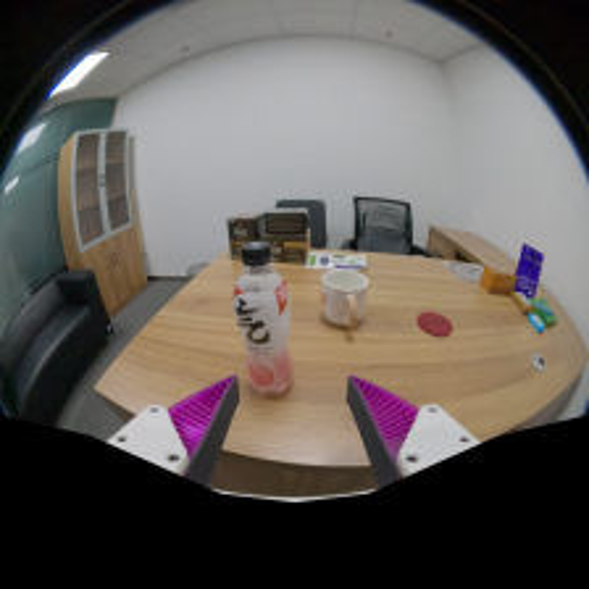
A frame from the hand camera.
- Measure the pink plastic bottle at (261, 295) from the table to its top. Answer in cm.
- 20.9cm
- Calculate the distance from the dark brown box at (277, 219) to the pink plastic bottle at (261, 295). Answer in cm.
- 49.9cm
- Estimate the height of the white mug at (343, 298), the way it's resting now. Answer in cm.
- 8.8cm
